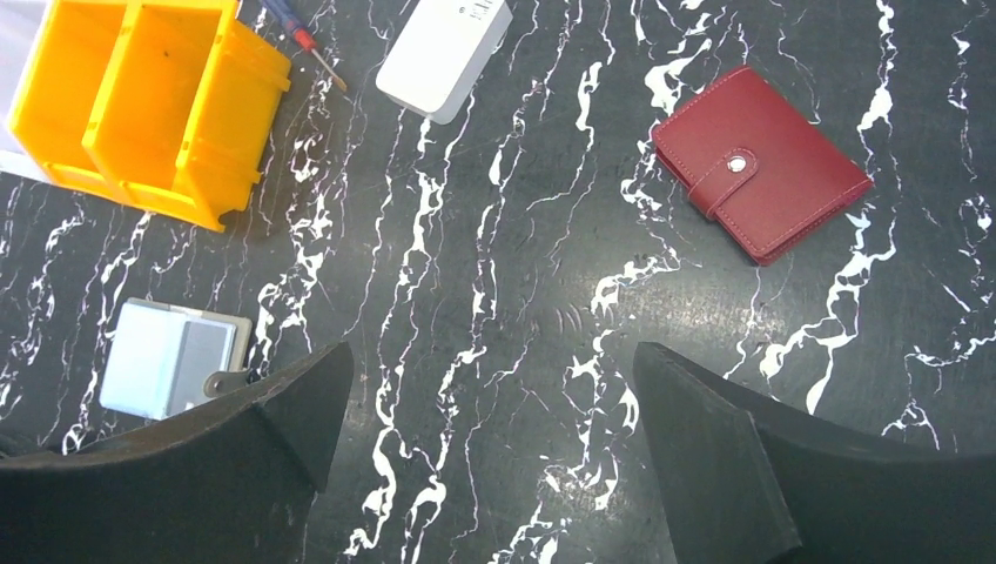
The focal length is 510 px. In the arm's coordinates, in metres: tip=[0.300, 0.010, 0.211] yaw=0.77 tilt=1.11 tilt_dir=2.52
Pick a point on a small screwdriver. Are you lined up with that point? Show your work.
Small screwdriver: at (291, 22)
Going straight down, the gripper lands at: (598, 374)
Offset right in the image ~ -0.258 m
Offset up in the image ~ 0.321 m
Image right, in the arm's axes = (cos(yaw), sin(yaw)) = (cos(0.77), sin(0.77)) = (0.718, 0.696)
Image up, in the arm's axes = (-sin(yaw), cos(yaw)) = (-0.696, 0.718)
Move = offset right * image right + offset up * image up = -0.258 * (0.718, 0.696) + 0.321 * (-0.696, 0.718) = (-0.409, 0.051) m
New position = tip + move = (0.300, 0.010) + (-0.409, 0.051) = (-0.109, 0.061) m
Length of the move = sqrt((-0.409)**2 + 0.051**2) = 0.412 m
Lined up (within 0.02 m)? 0.412 >= 0.02, so no
